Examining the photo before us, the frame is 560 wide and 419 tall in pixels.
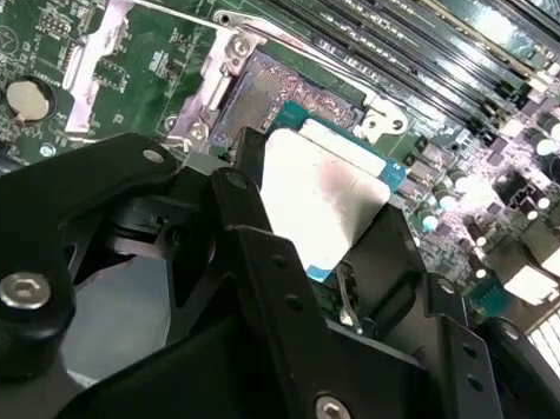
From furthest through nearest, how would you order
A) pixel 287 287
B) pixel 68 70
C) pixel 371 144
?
pixel 371 144, pixel 68 70, pixel 287 287

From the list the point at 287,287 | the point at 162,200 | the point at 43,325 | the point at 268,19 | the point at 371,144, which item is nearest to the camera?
the point at 43,325

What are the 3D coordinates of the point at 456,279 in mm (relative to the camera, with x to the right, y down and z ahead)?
(104, 41, 274)

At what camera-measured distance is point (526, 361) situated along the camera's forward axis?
0.347 ft

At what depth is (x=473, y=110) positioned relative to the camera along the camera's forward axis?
221 mm

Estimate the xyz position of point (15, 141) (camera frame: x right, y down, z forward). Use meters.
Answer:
(-0.138, -0.035, 0.243)

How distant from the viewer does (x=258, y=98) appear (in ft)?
0.726

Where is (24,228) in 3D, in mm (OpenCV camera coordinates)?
(-40, 3, 72)

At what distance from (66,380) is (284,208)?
0.323 feet

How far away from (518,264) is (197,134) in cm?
17.6

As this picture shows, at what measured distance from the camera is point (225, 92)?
219 millimetres

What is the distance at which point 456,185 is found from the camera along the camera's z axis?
23.5 cm

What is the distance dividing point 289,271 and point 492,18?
0.568ft

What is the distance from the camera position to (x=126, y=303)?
0.716 feet

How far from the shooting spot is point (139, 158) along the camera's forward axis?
105 mm

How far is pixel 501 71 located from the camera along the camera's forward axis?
21.1 centimetres

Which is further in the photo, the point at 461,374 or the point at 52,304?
the point at 461,374

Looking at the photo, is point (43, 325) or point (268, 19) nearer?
point (43, 325)

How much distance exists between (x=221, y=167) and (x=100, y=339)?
120mm

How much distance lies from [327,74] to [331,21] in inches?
0.91

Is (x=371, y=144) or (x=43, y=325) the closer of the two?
(x=43, y=325)

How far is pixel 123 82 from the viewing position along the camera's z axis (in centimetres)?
22.5

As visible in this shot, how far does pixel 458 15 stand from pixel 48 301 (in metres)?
0.201
